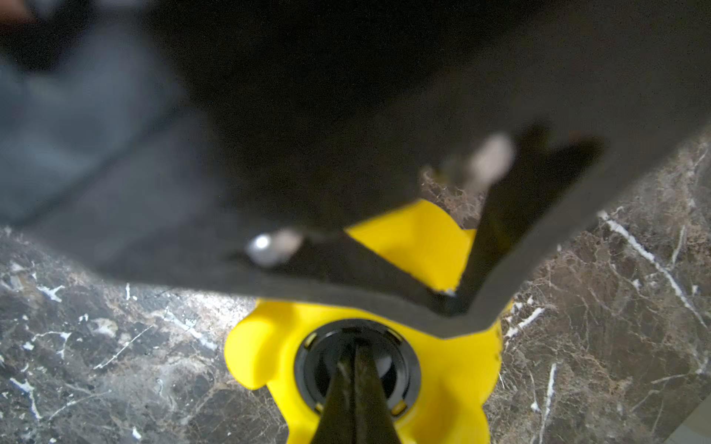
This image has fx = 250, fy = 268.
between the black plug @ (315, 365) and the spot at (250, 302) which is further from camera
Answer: the spot at (250, 302)
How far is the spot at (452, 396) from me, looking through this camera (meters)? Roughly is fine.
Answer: 0.09 meters
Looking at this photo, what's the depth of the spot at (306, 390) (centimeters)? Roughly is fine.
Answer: 9 centimeters
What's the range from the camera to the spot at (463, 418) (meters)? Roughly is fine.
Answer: 0.08 meters
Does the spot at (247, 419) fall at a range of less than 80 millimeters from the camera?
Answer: no
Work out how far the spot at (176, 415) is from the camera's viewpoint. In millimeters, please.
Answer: 178 millimeters
